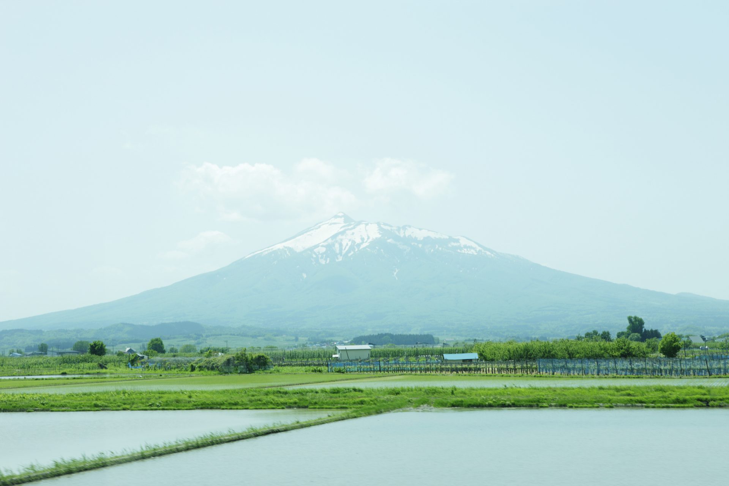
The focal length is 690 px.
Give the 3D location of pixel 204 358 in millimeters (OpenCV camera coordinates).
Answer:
(-17074, 12323, 73875)

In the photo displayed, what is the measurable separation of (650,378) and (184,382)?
3324 cm

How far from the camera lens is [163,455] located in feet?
63.8

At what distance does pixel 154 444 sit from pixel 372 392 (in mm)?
15845

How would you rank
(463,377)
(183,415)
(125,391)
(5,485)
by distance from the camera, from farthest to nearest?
(463,377) > (125,391) > (183,415) > (5,485)

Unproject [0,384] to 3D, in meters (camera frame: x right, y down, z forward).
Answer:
(-27.87, 10.79, 52.84)

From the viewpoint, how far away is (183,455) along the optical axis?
19391mm

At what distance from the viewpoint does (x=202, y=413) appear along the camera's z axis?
2966 cm

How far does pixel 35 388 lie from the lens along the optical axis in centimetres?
4766

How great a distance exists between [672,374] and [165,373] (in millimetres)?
46396

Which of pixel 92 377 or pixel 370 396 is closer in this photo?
pixel 370 396

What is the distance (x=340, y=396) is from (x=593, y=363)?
1207 inches

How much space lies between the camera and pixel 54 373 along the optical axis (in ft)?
242

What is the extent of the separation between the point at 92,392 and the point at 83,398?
14.4ft

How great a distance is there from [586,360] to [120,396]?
37.6m

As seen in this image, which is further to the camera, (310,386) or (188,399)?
(310,386)

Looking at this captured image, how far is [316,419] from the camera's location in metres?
26.1

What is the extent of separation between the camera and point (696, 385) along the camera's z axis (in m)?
36.3

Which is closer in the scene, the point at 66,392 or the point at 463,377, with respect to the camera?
the point at 66,392

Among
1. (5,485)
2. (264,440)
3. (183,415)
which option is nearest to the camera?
(5,485)

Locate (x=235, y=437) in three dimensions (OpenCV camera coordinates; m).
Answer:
(-4.13, 6.20, 22.05)

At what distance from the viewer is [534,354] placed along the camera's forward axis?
7412 centimetres

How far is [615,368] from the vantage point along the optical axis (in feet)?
168
